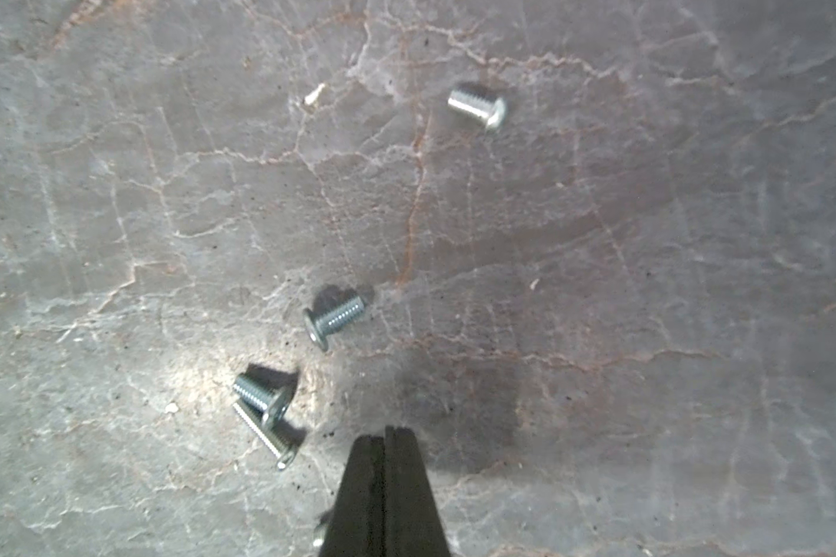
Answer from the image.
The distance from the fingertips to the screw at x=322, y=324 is 4 cm.
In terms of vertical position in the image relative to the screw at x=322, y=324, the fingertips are further down.
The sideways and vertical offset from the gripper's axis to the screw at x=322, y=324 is 2 cm left and 2 cm up.
